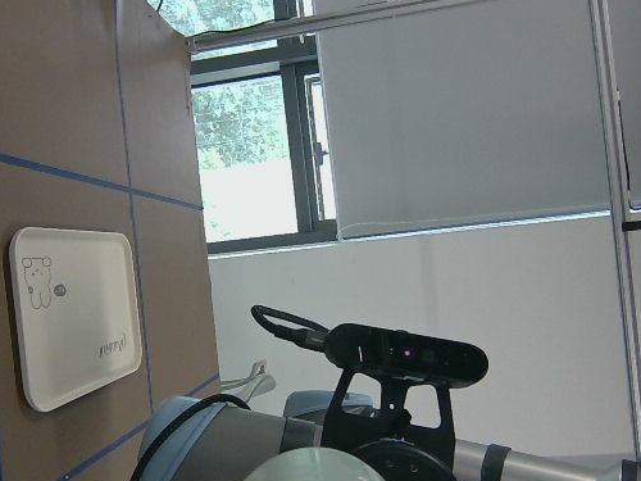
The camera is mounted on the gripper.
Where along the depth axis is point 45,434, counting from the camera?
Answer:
Approx. 69.2 centimeters.
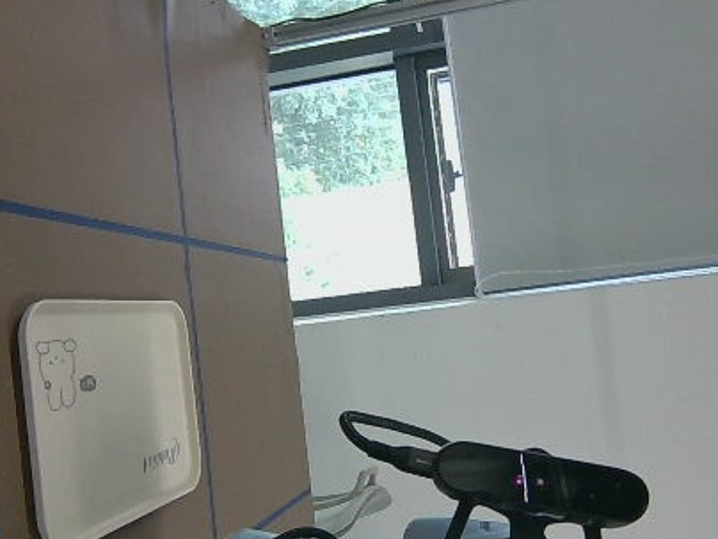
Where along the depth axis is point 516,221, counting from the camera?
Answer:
Approx. 254.3 centimeters.
